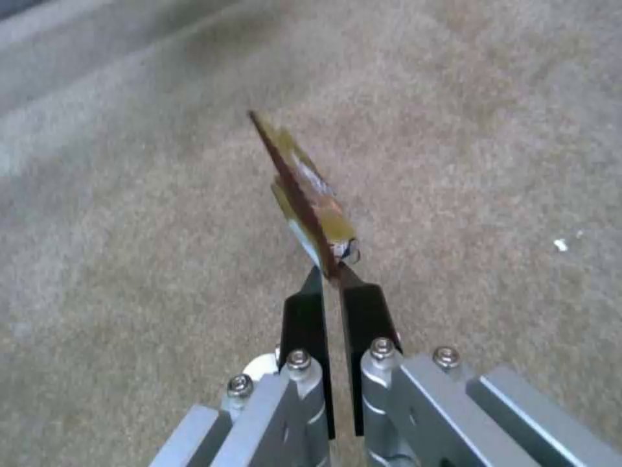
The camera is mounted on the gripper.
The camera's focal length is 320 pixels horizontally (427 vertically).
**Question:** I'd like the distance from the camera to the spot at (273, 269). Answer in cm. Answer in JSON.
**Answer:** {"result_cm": 27.2}

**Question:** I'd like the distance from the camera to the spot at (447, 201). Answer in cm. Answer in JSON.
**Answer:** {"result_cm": 28.0}

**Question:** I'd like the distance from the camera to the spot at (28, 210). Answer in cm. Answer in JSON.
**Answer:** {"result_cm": 34.8}

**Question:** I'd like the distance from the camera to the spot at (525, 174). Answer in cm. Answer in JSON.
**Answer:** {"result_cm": 28.3}

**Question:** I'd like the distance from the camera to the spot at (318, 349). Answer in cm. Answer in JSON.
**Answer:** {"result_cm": 8.9}

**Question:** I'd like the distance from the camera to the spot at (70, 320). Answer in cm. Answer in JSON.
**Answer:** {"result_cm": 27.3}

